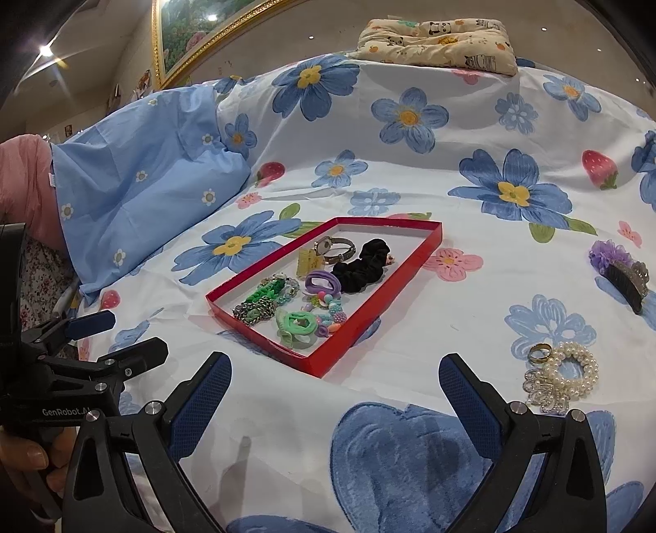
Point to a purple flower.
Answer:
[609,254]

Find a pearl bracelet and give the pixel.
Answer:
[572,371]

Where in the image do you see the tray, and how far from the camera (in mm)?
(369,312), 227 mm

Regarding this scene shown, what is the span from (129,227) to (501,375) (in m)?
0.78

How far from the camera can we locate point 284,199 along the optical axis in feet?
2.02

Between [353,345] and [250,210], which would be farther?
[250,210]

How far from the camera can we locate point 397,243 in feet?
1.22

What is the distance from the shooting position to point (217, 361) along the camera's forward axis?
96 millimetres

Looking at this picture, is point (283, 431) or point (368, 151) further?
point (368, 151)

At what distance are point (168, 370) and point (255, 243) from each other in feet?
1.09

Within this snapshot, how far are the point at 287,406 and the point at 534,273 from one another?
30.5cm

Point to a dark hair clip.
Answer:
(625, 283)

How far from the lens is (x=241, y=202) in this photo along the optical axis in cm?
65.6

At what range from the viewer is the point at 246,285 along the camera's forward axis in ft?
1.16

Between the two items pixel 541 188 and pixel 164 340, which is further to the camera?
pixel 541 188

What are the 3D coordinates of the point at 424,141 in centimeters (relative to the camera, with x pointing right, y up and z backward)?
(20.8, 32.0, -48.8)

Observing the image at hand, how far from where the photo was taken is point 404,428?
4.59 inches

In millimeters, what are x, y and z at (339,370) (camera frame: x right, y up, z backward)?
(5, -71, -195)

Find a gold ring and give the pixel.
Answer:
[540,353]

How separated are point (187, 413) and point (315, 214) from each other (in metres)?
0.50

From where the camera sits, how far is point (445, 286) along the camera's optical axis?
263mm

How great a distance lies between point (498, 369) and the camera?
0.526 feet
